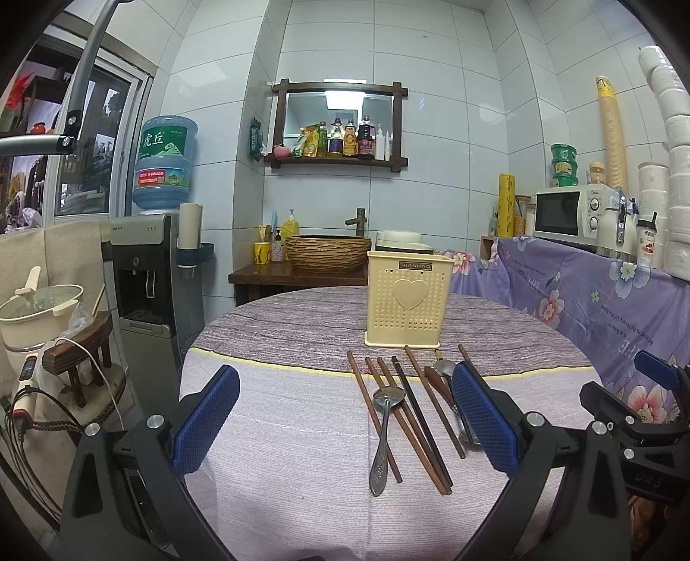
- Please tell me whether the surface at (277, 172) or the surface at (349, 437) is farther from the camera.
- The surface at (277, 172)
- From the camera's point of view, which is nearer: the surface at (264, 359) or the surface at (296, 192)?
- The surface at (264, 359)
- In this picture, how far from the camera is the surface at (222, 345)? Measure in cm. Round it. Spell it out.
- Forty-one centimetres
- How far is the surface at (222, 345) located from the surface at (349, 437)? Measure in cm. Round it. Spell it out.
- Twenty-eight centimetres
- need distance the surface at (148, 310) to the surface at (277, 172)
Measure in cm. Round it. Spell it out.
- Ninety-nine centimetres
